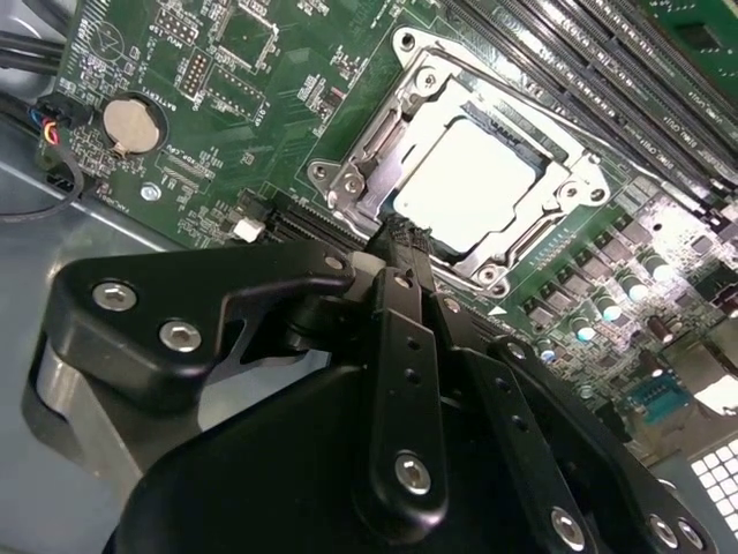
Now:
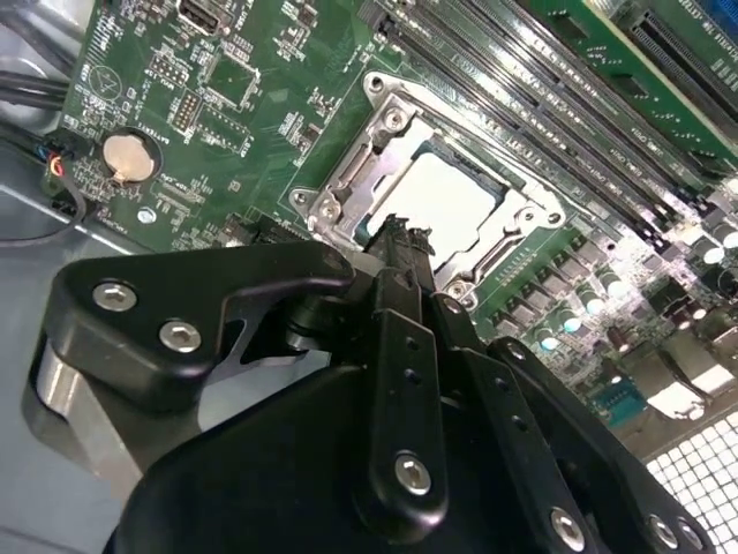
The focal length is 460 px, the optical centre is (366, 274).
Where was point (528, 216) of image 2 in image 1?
[570, 192]
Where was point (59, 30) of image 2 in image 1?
out of view
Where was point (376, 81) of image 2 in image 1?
[407, 38]
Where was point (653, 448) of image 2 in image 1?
[698, 447]
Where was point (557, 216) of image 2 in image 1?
[601, 192]
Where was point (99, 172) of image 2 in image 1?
[99, 143]
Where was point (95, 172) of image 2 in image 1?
[94, 143]
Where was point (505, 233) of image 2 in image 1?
[544, 211]
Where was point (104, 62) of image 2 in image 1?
[104, 17]
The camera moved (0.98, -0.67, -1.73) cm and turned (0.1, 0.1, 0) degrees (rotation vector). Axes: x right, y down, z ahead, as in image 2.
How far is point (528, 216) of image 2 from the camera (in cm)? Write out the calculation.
In image 1: (570, 192)
Lens distortion: small
With the camera's turn undone = (570, 192) rotated by (-0.1, -0.1, 0) degrees = (569, 193)
Shift in x = 569 - 528 = 41 px
Pixels from centre = 569 - 366 = 203 px
Depth = (focal length × move right - pixels from centre × move ahead) / shift = (460 × 0.98 - 203 × (-1.73)) / 41 = (450.8 - (-351.19)) / 41 = 801.99 / 41 = 19.6 cm
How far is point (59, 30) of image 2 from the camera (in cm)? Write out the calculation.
In image 1: out of view, so can't triangulate
Depth by eye ≈ 17.6 cm
